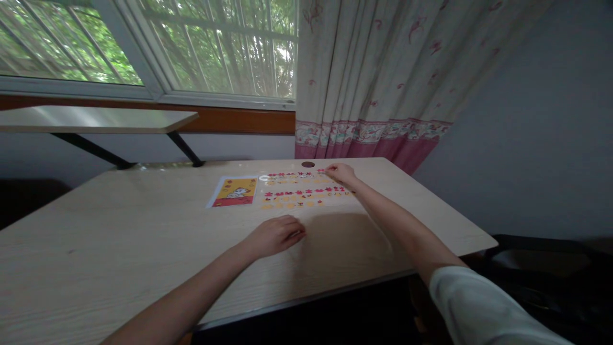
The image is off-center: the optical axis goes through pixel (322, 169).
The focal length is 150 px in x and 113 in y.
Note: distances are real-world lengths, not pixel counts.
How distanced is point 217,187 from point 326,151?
0.498 metres

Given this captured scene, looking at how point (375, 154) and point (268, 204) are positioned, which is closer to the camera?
point (268, 204)

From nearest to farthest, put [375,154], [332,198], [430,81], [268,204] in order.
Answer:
[268,204] < [332,198] < [430,81] < [375,154]

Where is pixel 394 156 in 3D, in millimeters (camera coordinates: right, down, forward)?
(489, -115, 1000)

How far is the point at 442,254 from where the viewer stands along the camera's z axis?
0.216 m

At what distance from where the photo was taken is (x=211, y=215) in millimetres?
349

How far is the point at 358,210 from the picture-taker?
39.3 cm

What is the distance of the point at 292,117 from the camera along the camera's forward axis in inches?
29.12

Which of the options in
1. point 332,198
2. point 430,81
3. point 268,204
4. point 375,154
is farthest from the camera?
point 375,154

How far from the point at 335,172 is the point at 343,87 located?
44.2 centimetres

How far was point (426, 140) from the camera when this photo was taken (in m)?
0.971

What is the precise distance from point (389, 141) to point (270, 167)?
30.15 inches

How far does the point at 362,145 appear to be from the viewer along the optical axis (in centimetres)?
83.9

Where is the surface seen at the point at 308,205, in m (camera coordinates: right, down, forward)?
(-0.038, 0.131, 0.400)

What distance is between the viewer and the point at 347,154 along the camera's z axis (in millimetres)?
847

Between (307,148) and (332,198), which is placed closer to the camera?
(332,198)

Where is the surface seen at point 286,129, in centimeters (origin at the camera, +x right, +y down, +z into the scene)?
(-19.0, -27.9, 78.5)

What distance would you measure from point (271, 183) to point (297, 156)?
375mm

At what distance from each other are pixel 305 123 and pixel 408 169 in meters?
0.874

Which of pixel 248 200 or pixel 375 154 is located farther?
pixel 375 154

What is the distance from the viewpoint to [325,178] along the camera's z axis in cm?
51.7

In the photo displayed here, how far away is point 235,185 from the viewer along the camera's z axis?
17.67 inches

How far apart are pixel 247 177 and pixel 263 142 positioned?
41.5 cm
